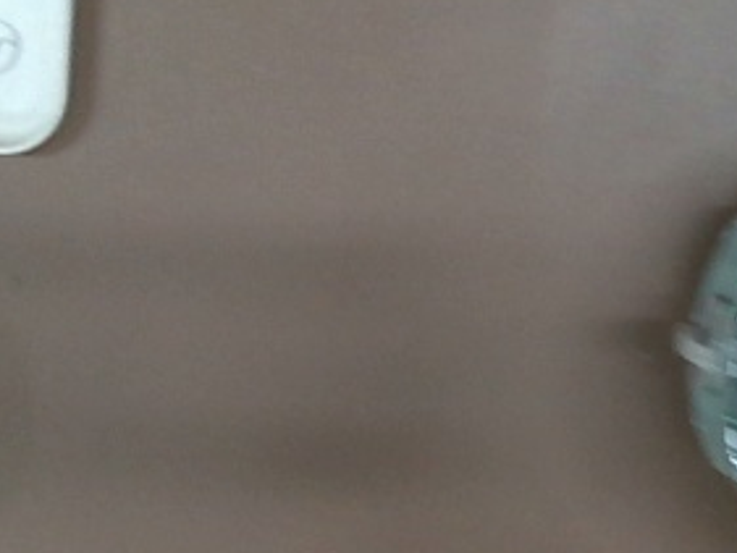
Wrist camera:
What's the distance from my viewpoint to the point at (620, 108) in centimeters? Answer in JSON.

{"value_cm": 47.9}

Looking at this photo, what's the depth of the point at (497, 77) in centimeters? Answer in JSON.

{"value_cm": 48.8}

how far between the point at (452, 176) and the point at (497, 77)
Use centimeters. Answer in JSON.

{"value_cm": 5.1}

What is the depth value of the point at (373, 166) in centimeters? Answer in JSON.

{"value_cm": 50.6}

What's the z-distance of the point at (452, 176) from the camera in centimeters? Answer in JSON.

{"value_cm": 49.9}

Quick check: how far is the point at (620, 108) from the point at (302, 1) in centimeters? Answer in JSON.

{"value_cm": 15.7}

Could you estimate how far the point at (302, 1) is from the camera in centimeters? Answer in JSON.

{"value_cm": 50.1}

